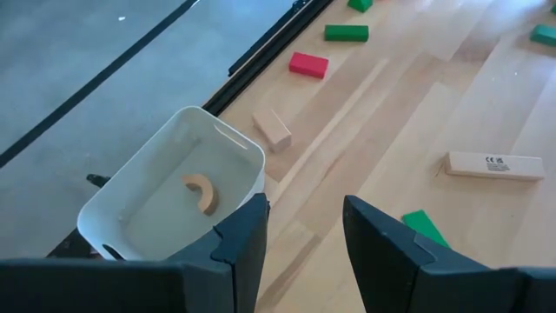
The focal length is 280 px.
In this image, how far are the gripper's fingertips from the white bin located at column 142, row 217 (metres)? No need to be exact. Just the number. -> 0.35
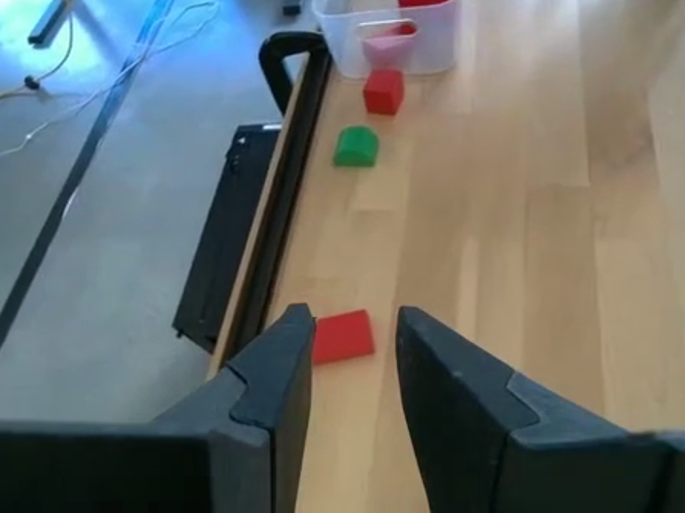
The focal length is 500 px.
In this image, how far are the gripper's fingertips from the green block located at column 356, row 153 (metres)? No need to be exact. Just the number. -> 0.35
